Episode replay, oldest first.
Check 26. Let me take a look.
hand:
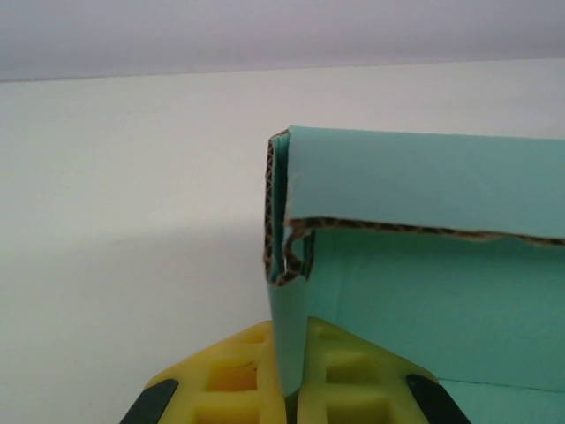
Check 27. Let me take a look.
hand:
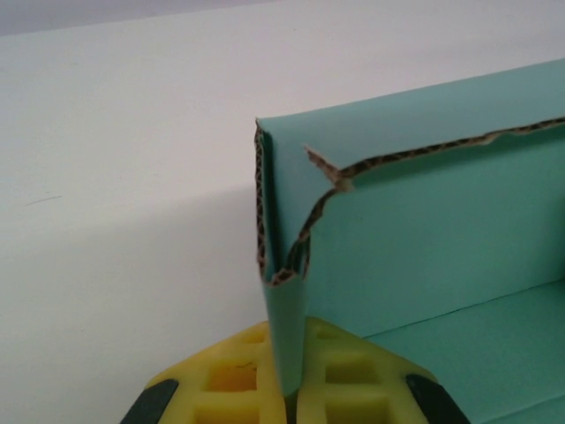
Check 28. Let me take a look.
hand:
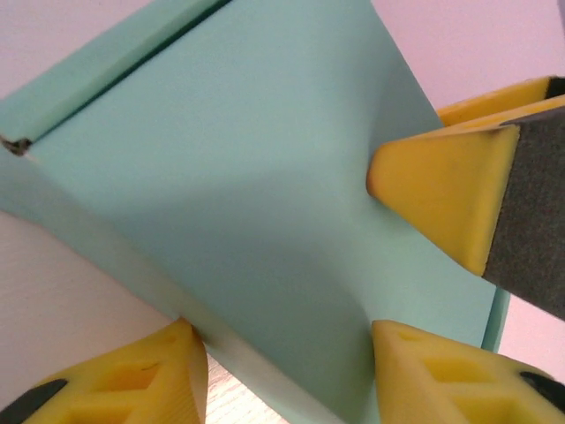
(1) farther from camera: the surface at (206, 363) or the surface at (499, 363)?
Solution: the surface at (206, 363)
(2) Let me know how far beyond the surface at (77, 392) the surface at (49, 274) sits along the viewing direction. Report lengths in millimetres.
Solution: roughly 26 mm
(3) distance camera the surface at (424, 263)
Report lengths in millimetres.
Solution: roughly 113 mm
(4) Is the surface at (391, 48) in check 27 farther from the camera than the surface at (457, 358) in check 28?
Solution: yep
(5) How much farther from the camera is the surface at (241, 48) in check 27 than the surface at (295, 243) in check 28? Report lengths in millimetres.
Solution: 238 mm
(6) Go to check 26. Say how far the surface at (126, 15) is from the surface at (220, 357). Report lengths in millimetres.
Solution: roughly 476 mm
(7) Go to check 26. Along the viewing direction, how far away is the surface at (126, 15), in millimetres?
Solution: roughly 421 mm
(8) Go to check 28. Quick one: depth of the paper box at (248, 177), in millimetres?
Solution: roughly 74 mm
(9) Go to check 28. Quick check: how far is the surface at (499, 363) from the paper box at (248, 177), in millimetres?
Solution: roughly 62 mm
